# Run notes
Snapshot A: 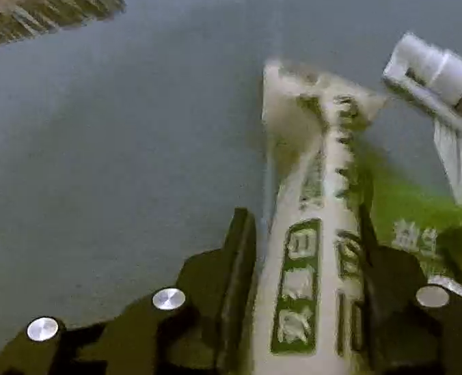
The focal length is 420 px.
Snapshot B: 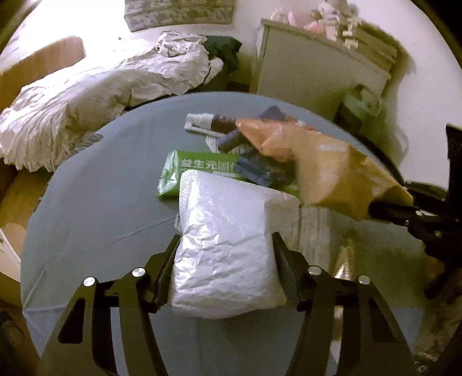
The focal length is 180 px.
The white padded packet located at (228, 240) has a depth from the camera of nine centimetres.
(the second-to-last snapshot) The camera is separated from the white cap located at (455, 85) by seventeen centimetres.
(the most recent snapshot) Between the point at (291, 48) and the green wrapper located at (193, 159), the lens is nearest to the green wrapper located at (193, 159).
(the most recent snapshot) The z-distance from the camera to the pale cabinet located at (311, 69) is fifty centimetres.
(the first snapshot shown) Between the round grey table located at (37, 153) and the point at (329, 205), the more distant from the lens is the round grey table located at (37, 153).
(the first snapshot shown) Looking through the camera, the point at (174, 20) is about seventeen centimetres away.
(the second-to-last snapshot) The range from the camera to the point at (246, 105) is sixteen centimetres.
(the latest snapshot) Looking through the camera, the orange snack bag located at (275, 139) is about sixteen centimetres away.
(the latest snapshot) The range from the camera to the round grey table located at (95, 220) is thirteen centimetres.
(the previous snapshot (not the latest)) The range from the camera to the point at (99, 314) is twelve centimetres.
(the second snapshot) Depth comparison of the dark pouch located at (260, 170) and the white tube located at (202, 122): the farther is the white tube.
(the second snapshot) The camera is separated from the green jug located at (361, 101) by forty-three centimetres.
